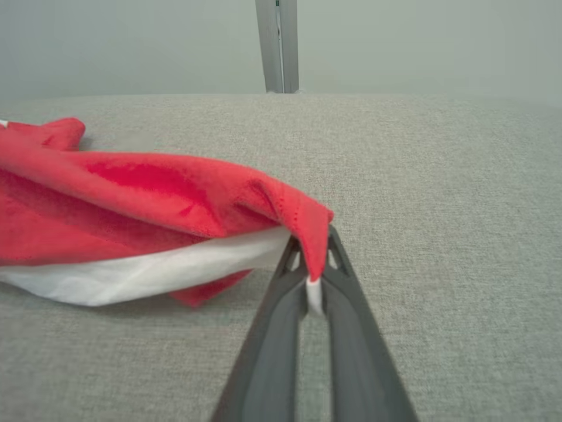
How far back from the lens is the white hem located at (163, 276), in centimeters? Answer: 12.1
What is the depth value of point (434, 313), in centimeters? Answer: 14.1
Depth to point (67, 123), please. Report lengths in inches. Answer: 10.1
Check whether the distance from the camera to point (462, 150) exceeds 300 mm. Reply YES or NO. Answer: NO
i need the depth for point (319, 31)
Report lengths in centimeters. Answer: 54.9
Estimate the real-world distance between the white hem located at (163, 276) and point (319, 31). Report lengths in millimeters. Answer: 582
